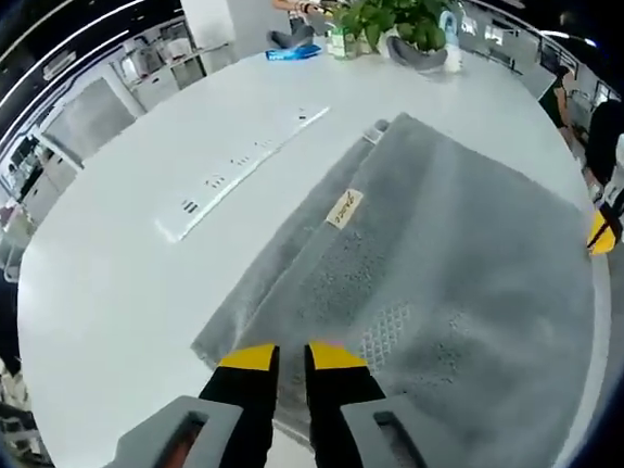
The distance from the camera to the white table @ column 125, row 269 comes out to 19.0 cm.
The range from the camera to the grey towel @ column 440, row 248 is 16.5 cm.
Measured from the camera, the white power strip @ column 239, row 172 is 25.1 cm away.
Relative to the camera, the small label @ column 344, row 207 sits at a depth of 19.9 cm.
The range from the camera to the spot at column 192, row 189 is 24.6 cm.
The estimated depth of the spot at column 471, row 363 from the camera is 11.2 cm.
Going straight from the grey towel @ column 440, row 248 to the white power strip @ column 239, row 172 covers 22.2 cm.
